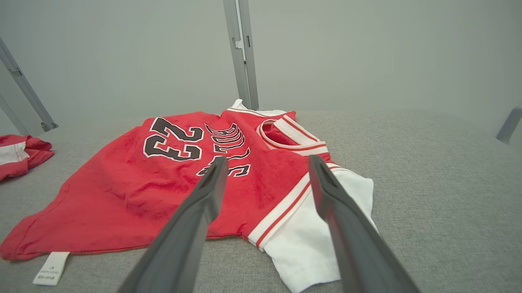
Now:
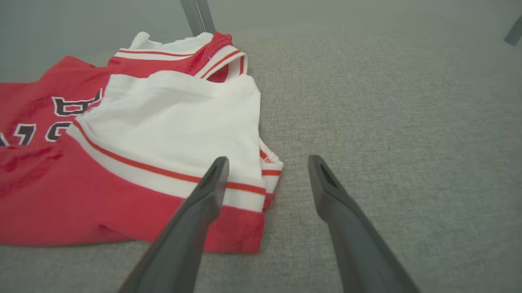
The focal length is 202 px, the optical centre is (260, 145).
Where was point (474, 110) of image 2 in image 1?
[464, 187]
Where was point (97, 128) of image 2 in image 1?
hidden
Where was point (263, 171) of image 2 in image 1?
hidden
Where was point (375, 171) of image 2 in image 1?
[400, 221]
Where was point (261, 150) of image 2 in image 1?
hidden
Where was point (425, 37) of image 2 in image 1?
[429, 132]
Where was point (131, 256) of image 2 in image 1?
[248, 259]
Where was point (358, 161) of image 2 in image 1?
[389, 214]
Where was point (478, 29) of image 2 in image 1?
[470, 127]
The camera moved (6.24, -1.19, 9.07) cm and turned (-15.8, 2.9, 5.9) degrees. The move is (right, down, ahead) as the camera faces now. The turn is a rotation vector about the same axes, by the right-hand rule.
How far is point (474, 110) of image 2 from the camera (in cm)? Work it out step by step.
Same point in image 1: (464, 187)
Lens distortion: too large to triangulate
Estimated depth ≈ 15.0 cm
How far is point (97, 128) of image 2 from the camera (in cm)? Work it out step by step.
Same point in image 1: hidden, so can't triangulate
Estimated depth ≈ 15.6 cm
